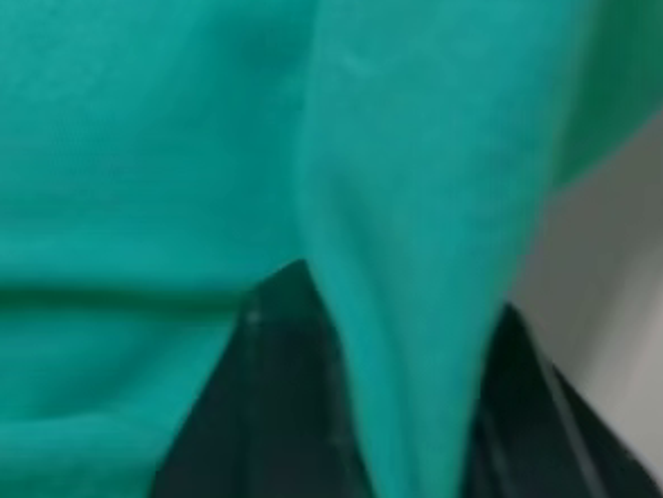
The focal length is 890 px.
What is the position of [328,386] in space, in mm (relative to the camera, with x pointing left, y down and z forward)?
(0, 10, 64)

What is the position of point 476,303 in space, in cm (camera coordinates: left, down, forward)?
(-1.1, 0.4, 6.7)

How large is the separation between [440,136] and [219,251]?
34 millimetres

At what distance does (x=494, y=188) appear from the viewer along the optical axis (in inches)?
2.66

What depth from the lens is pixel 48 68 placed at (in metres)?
0.091

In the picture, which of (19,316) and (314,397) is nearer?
(314,397)

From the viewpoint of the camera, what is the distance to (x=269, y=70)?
94mm

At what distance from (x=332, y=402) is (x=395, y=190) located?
0.056 feet

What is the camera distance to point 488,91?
6.7 cm

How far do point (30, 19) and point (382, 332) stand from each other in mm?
53

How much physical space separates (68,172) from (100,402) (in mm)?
24

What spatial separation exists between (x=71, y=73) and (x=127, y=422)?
0.037 metres

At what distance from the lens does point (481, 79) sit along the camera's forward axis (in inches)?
2.64

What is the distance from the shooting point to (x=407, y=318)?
68 mm

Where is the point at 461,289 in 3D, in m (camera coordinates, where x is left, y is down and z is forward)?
(-0.009, 0.003, 0.067)

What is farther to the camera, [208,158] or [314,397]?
[208,158]

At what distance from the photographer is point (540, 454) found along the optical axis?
64 millimetres

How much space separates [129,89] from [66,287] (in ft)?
0.072

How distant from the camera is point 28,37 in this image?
3.60 inches

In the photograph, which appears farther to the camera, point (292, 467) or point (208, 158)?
point (208, 158)

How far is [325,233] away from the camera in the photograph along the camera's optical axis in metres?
0.071
